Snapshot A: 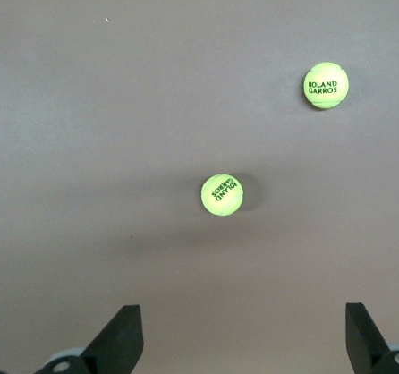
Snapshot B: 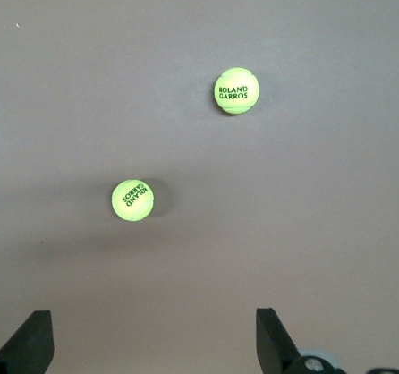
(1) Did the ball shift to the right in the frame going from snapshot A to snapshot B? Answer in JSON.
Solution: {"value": "no"}
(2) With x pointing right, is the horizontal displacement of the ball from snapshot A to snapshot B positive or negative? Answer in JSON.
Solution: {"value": "negative"}
